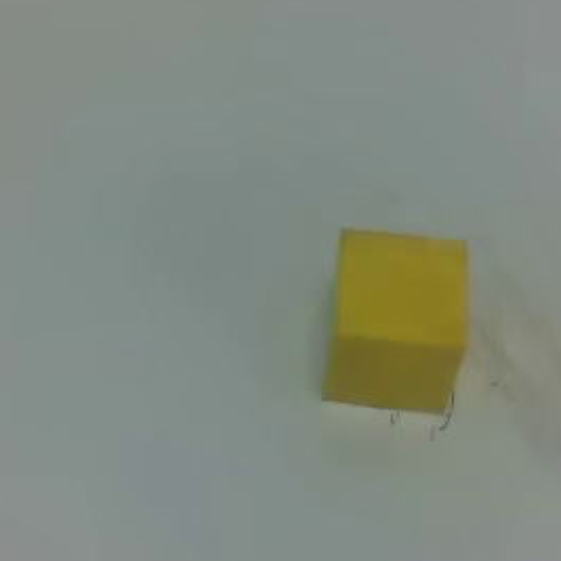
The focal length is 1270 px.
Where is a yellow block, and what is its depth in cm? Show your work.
Location: (402, 316)
Endpoints: (334, 314), (468, 329)
Span in the image = √((468 − 334)² + (329 − 314)²) = 135 px
Actual span ≈ 3.8 cm
Distance from the camera = focal length × actual span ÷ span in the image = 1270 × 3.8 ÷ 135 = 35.7 cm
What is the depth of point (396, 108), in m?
0.480
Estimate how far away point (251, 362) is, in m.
0.416
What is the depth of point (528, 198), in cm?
45.5
